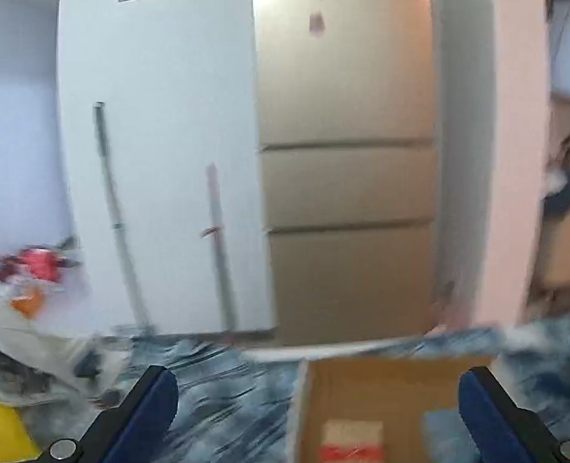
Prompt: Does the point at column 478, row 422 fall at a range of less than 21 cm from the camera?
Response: Yep

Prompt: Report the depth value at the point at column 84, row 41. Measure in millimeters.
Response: Depth: 1383 mm.

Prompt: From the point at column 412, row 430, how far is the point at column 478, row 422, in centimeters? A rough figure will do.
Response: Best guess: 32 cm.

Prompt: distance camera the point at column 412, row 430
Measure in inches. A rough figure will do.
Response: Maybe 14 in.

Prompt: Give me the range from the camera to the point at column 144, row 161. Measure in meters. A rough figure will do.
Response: I'd say 1.56 m.

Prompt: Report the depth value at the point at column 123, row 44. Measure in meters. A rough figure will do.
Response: About 1.40 m.

